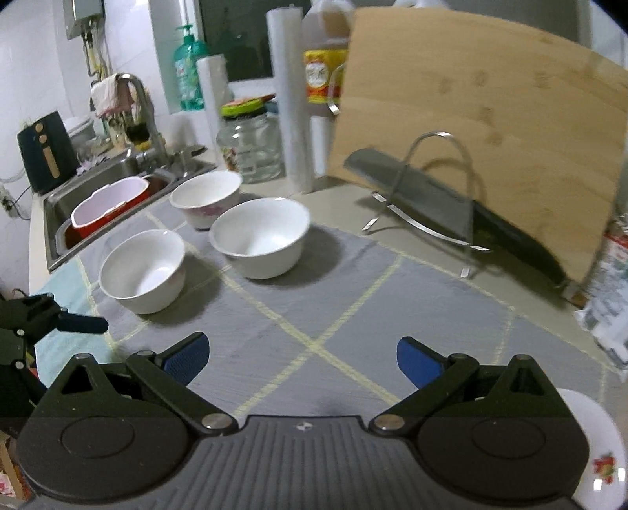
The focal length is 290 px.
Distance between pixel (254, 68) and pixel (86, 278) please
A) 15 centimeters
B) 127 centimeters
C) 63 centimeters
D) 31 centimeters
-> C)
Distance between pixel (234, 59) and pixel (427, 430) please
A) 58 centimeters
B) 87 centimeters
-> B)
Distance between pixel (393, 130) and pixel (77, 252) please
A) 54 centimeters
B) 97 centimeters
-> A)
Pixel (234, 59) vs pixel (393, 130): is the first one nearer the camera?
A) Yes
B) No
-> B)
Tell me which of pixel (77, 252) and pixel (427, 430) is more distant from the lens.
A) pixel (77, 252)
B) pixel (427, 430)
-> A)
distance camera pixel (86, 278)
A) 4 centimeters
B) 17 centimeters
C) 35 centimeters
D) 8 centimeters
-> C)
